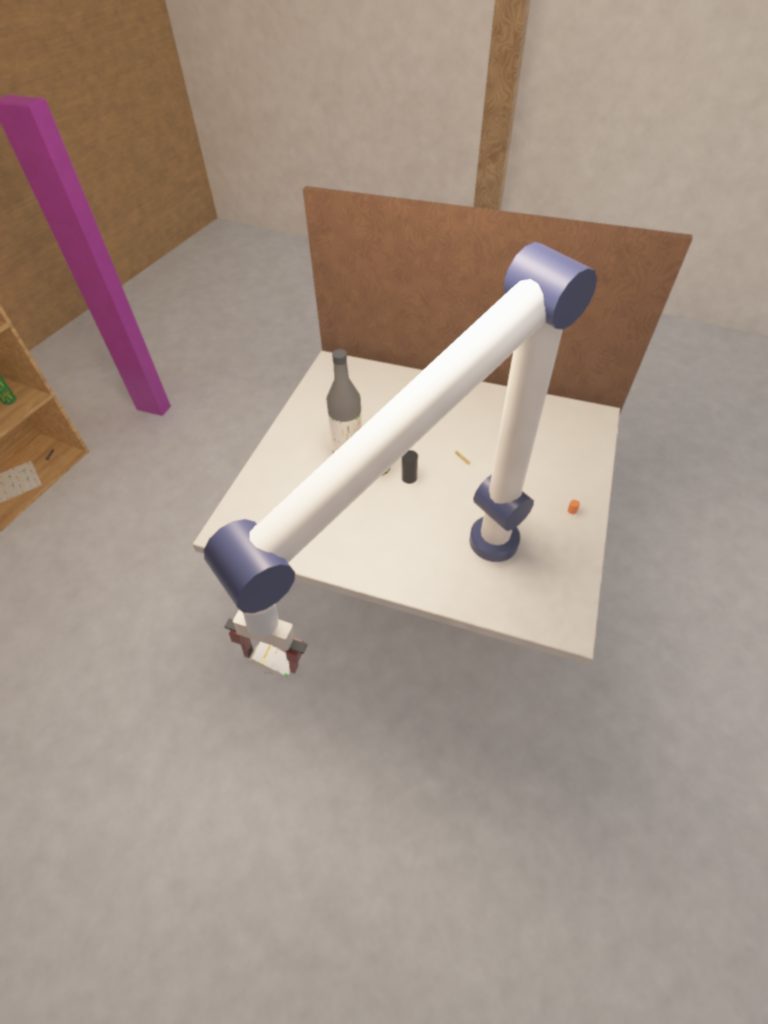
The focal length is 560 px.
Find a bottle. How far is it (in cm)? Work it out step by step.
Location: (343, 403)
Edges: (326, 402), (360, 398)
Size in pixels = sqrt((360 - 326)**2 + (402 - 398)**2) = 34 px
Real size ~ 7.3 cm
Distance = focal length * real size / size in pixels = 560 * 7.3 / 34 = 120.2 cm
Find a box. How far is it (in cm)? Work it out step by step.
Location: (270, 661)
Edges: (253, 652), (289, 670)
Size in pixels = sqrt((289 - 253)**2 + (670 - 652)**2) = 40 px
Real size ~ 6.6 cm
Distance = focal length * real size / size in pixels = 560 * 6.6 / 40 = 92.4 cm
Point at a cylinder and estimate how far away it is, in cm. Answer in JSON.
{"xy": [409, 467], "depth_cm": 126.4}
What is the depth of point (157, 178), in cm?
334.7
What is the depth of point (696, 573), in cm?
203.9
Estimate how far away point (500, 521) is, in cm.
105.9
